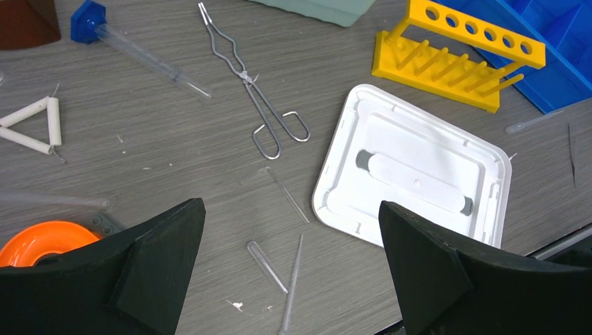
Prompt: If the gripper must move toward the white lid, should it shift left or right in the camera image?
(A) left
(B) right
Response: B

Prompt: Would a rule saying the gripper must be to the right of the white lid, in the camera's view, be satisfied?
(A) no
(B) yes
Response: A

